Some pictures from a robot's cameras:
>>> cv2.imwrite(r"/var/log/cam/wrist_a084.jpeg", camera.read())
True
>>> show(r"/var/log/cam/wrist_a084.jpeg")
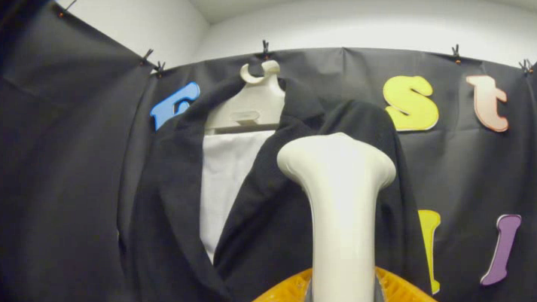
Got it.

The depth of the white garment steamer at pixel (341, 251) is 4.1 in.
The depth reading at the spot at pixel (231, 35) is 67.3 in.
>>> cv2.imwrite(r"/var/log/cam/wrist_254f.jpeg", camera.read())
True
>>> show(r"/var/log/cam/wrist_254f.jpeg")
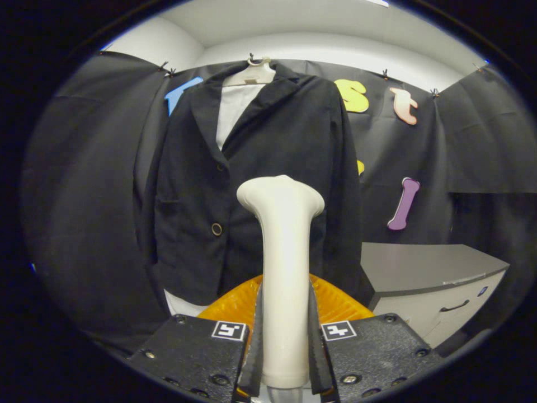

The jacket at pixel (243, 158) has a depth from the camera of 11.7 in.
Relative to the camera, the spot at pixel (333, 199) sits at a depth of 12.0 in.
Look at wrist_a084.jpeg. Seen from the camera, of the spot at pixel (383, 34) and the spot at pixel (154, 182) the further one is the spot at pixel (383, 34).
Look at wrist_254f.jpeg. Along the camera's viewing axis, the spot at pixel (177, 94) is 29.7 in out.
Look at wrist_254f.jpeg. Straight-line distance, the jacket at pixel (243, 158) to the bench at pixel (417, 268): 16.2 in.
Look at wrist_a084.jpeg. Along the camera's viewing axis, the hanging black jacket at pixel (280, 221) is 9.7 in out.
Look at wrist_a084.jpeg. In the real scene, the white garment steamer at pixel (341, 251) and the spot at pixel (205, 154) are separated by 10.1 in, point to point.
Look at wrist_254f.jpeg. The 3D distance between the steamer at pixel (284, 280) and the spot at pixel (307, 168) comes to 8.9 in.
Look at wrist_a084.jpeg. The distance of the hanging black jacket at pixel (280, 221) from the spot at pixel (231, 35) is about 74.0 in.
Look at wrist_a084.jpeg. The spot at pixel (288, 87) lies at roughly 13.5 in from the camera.
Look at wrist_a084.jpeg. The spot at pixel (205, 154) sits 12.8 in from the camera.
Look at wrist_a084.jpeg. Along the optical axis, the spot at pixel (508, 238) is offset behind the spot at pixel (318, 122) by 5.9 in.
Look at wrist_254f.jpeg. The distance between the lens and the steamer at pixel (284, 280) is 4.3 in.
